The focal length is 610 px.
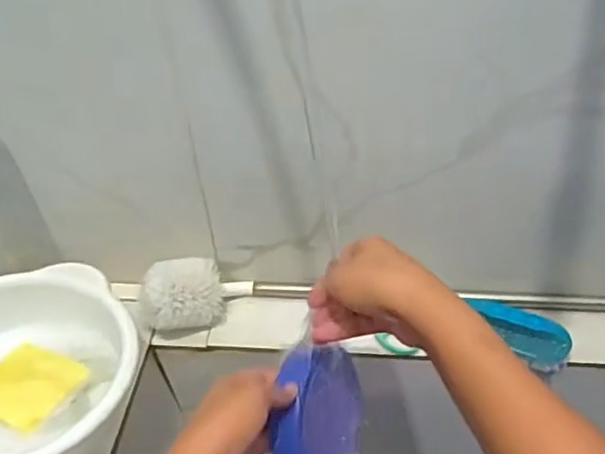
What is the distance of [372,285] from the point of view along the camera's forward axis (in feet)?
1.239

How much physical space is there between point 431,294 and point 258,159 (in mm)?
275

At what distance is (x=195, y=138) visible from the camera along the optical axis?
0.586 meters

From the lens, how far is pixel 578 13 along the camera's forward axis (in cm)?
45.5

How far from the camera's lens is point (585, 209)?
58.0 centimetres

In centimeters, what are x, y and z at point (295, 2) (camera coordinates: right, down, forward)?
(-0.3, -17.0, 49.8)

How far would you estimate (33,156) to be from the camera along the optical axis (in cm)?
61.8

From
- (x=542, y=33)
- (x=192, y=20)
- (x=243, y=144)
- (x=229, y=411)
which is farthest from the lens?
(x=243, y=144)

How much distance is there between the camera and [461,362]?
32.6cm

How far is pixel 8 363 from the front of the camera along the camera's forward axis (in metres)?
0.588

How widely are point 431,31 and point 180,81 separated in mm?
216

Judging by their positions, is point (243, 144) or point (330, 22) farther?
point (243, 144)

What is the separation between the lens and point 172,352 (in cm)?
64.6

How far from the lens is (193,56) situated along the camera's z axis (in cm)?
53.9

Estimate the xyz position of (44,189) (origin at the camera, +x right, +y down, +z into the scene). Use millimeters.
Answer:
(-248, -34, 643)

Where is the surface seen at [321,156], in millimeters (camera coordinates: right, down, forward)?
(19, -63, 566)

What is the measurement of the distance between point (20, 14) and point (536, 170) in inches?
18.11

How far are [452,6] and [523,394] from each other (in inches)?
12.25

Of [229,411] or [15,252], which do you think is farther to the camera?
[15,252]

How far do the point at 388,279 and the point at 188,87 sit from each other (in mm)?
280

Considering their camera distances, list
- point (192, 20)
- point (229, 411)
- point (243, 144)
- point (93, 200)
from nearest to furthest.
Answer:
point (229, 411)
point (192, 20)
point (243, 144)
point (93, 200)

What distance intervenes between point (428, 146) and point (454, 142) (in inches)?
0.90

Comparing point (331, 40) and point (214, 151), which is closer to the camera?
point (331, 40)
